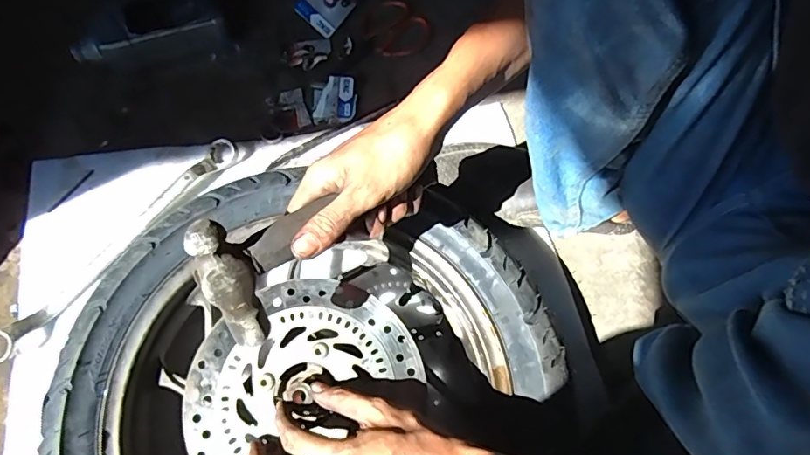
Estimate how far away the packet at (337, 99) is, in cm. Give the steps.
Endpoints: (332, 75), (332, 124)
Actual size: about 7.1 cm
Size in pixels = 124 - 75 = 49 px
Focal length: about 500 px
Depth = focal length * actual size / size in pixels = 500 * 7.1 / 49 = 72.4 cm
